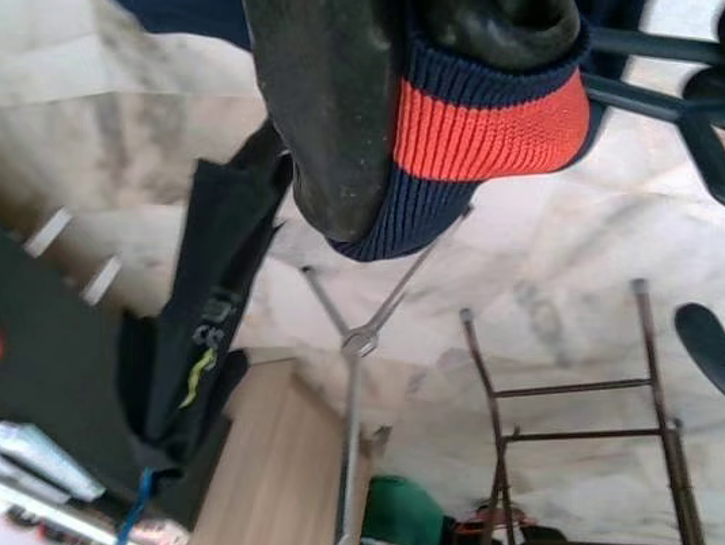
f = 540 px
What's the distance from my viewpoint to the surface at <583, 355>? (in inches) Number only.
55

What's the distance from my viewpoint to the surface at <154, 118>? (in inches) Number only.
43

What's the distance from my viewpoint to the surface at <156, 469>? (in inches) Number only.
25

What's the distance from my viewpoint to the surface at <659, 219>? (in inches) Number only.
42

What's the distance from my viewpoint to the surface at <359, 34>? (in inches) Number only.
3

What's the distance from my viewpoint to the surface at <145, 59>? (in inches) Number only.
40

